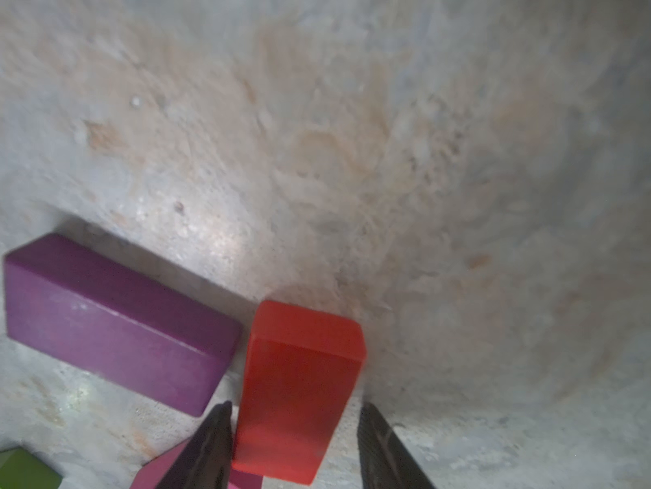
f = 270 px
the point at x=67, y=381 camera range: 0.097 m
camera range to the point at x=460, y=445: 0.105 m
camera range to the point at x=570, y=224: 0.070 m
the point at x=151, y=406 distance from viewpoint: 0.101 m
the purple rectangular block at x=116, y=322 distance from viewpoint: 0.065 m
